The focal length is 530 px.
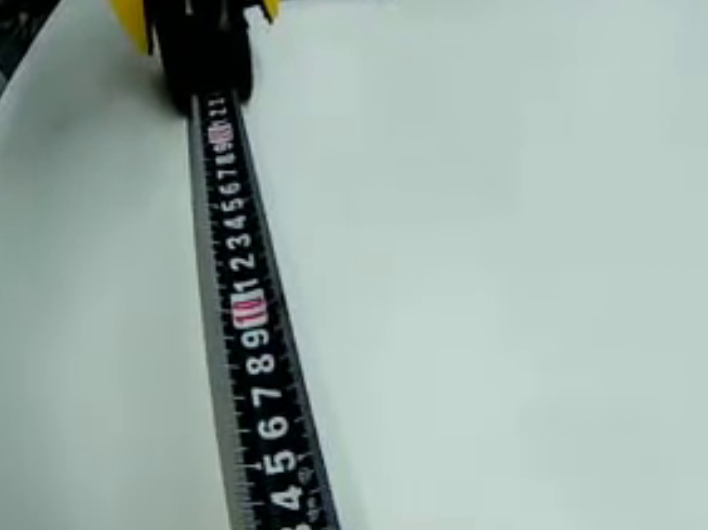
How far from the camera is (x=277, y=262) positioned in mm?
193

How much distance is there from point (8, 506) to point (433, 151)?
0.220 meters

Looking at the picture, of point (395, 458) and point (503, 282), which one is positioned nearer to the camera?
point (395, 458)

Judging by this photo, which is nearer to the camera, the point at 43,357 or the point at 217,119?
the point at 43,357

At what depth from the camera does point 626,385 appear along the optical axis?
0.160 meters

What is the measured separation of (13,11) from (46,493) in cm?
133.3

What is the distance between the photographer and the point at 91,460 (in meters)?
0.141

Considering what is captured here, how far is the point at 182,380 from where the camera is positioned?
0.160 m

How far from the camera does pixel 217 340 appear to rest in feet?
0.526

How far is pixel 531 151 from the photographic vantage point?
241mm

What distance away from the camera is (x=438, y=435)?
0.149 metres

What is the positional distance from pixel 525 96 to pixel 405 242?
0.451ft

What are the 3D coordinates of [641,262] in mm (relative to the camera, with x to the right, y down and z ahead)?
(118, -4, 196)

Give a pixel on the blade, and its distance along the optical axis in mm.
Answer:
(257, 367), 149 mm

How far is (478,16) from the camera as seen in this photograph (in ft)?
1.152

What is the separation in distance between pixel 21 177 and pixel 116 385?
0.151 m

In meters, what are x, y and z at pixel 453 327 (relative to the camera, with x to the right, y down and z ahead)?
(0.033, 0.021, 0.174)

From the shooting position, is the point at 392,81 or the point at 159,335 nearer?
the point at 159,335
